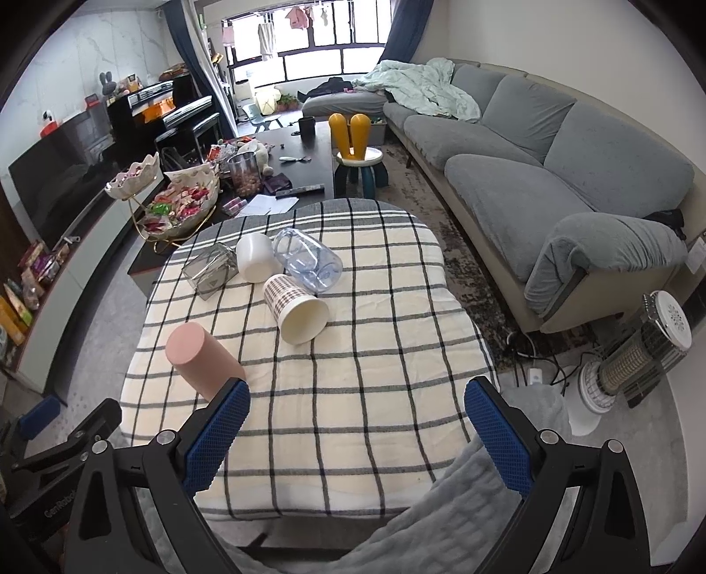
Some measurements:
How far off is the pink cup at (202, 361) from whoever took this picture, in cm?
26.3
